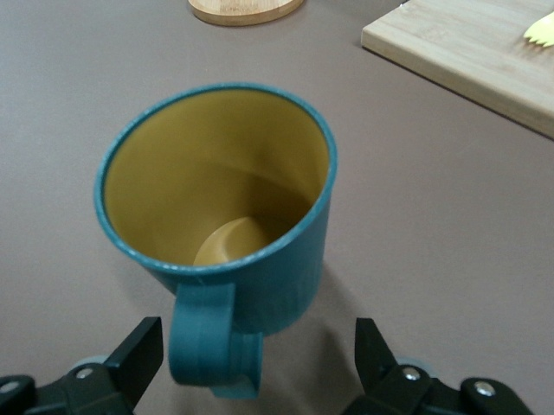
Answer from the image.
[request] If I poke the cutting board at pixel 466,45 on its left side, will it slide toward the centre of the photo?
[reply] no
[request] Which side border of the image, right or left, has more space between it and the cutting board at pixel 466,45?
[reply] left
